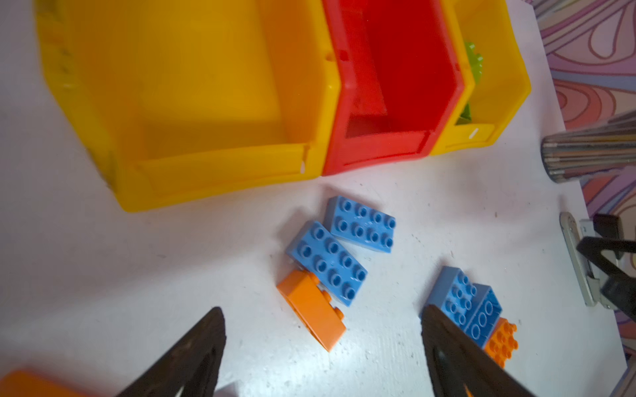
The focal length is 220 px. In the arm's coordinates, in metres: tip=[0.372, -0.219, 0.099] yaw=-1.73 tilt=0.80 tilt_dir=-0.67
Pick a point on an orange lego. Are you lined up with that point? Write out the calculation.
Orange lego: pixel (321, 317)
Spot straight below the gripper: (269, 287)
Gap right in the image ≈ 0.029 m
Gap up in the image ≈ -0.017 m
Image right, in the arm's axes = (cos(yaw), sin(yaw)) = (cos(-1.73), sin(-1.73)) = (-0.159, -0.987)
Image up, in the arm's axes = (-sin(yaw), cos(yaw)) = (0.987, -0.159)
Move = gap right · image right + gap up · image up = 0.029 · (-0.159, -0.987) + (-0.017) · (0.987, -0.159) = (-0.021, -0.026) m
New position = tip + move = (0.372, -0.219) + (-0.021, -0.026) = (0.351, -0.245) m
Length of the move = √((-0.021)² + (-0.026)²) = 0.033 m
Lined up (within 0.02 m)? 0.033 ≥ 0.02, so no
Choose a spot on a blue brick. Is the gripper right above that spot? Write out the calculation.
Blue brick: pixel (314, 248)
Spot straight below the gripper: (269, 287)
Gap right in the image ≈ 0.028 m
Gap up in the image ≈ 0.027 m
Image right, in the arm's axes = (cos(yaw), sin(yaw)) = (cos(-1.73), sin(-1.73)) = (-0.159, -0.987)
Image up, in the arm's axes = (-sin(yaw), cos(yaw)) = (0.987, -0.159)
Move = gap right · image right + gap up · image up = 0.028 · (-0.159, -0.987) + 0.027 · (0.987, -0.159) = (0.022, -0.032) m
New position = tip + move = (0.372, -0.219) + (0.022, -0.032) = (0.394, -0.251) m
Length of the move = √(0.022² + (-0.032)²) = 0.039 m
Lined up (within 0.02 m)? 0.039 ≥ 0.02, so no
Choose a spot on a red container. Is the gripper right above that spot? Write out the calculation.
Red container: pixel (400, 76)
Spot straight below the gripper: (269, 287)
Gap right in the image ≈ 0.116 m
Gap up in the image ≈ 0.186 m
Image right, in the arm's axes = (cos(yaw), sin(yaw)) = (cos(-1.73), sin(-1.73)) = (-0.159, -0.987)
Image up, in the arm's axes = (-sin(yaw), cos(yaw)) = (0.987, -0.159)
Move = gap right · image right + gap up · image up = 0.116 · (-0.159, -0.987) + 0.186 · (0.987, -0.159) = (0.165, -0.144) m
New position = tip + move = (0.372, -0.219) + (0.165, -0.144) = (0.537, -0.363) m
Length of the move = √(0.165² + (-0.144)²) = 0.219 m
Lined up (within 0.02 m)? 0.219 ≥ 0.02, so no
